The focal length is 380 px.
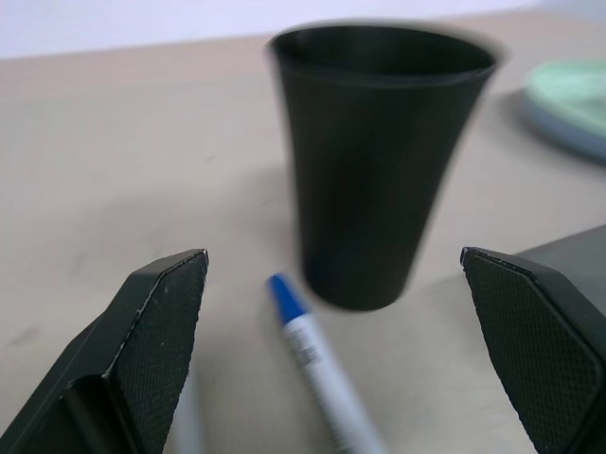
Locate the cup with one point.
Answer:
(380,162)

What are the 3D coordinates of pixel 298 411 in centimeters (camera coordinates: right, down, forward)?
(-0.2, 7.2, 14.7)

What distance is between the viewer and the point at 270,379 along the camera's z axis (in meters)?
0.157

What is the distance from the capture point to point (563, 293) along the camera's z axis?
0.069 m

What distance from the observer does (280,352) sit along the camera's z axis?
0.547ft

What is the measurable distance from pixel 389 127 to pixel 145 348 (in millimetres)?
96

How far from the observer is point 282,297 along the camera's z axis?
0.589 ft

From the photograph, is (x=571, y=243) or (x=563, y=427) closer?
(x=563, y=427)

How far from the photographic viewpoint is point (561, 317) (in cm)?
6.5

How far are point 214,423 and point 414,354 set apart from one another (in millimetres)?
89

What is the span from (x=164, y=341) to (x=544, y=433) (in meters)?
0.074

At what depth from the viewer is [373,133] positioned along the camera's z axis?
12.3 cm

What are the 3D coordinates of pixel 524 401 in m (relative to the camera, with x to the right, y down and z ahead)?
(0.045, 0.035, 0.075)

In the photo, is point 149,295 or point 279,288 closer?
point 149,295

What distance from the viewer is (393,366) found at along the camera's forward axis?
161 mm

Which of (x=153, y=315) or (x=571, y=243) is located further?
(x=571, y=243)

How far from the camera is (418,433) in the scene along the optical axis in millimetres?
139

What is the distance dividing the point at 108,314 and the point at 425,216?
0.131 metres
